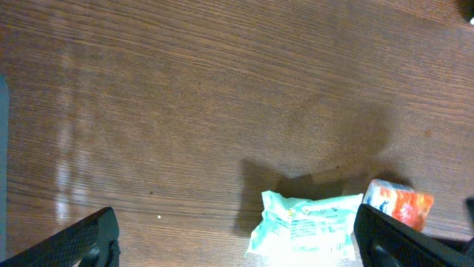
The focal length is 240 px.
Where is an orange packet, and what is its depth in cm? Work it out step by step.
Pixel: (405, 204)
Opposite edges: (367, 189), (427, 214)
Apparent size = sqrt((427 - 367)^2 + (214 - 189)^2) = 65 px
Real size ≈ 8.3 cm
Depth = focal length * real size / apparent size = 240 * 8.3 / 65 = 30.6 cm
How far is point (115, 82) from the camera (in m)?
0.234
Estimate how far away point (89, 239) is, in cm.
7.8
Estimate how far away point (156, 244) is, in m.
0.268
